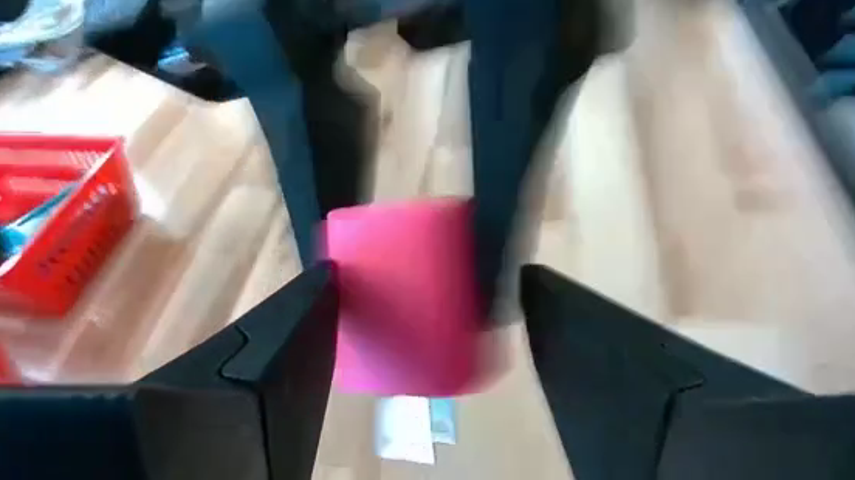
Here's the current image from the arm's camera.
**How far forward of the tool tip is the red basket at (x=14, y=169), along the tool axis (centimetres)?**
26.2 centimetres

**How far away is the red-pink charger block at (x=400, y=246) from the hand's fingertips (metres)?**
0.014 metres

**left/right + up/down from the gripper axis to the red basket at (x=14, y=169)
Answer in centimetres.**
left 28.9 centimetres / down 4.7 centimetres

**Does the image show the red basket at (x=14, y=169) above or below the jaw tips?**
above

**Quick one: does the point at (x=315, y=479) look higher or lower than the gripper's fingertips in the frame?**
lower

